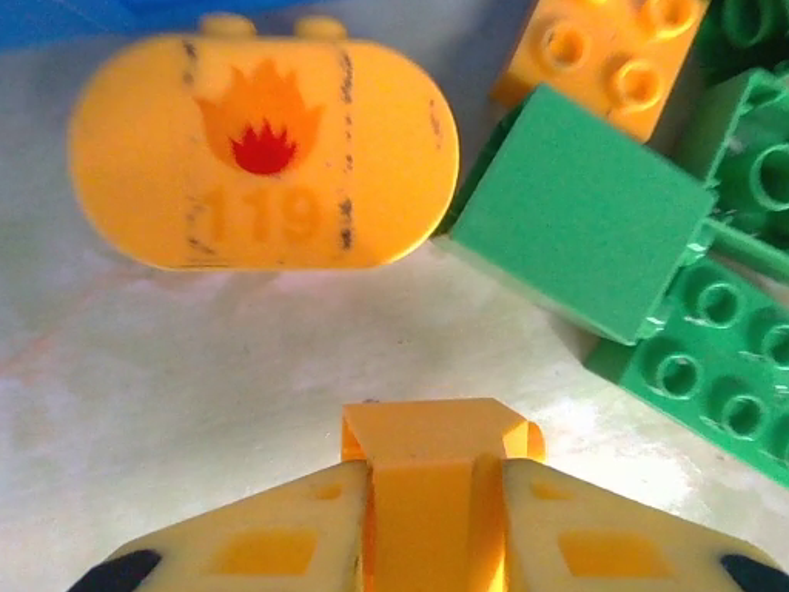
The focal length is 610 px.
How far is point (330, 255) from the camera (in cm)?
10.1
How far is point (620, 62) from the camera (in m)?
0.117
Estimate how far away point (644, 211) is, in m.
0.107
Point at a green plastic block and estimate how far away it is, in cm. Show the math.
Pixel: (734, 366)
Endpoints: (694, 430), (772, 301)
Size in pixels = √((772 − 694)² + (430 − 301)²) = 151 px
Physical size ≈ 3.1 cm
Distance = focal length × physical size ÷ size in pixels = 610 × 3.1 ÷ 151 = 12.5 cm
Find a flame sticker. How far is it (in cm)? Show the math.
Pixel: (262, 130)
Endpoints: (217, 156), (298, 89)
Size in pixels = √((298 − 217)² + (156 − 89)²) = 105 px
Physical size ≈ 1.7 cm
Distance = focal length × physical size ÷ size in pixels = 610 × 1.7 ÷ 105 = 9.9 cm
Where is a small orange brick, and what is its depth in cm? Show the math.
Pixel: (611, 26)
Endpoints: (532, 13), (672, 81)
Size in pixels = √((672 − 532)² + (81 − 13)²) = 156 px
Physical size ≈ 3.1 cm
Distance = focal length × physical size ÷ size in pixels = 610 × 3.1 ÷ 156 = 12.1 cm
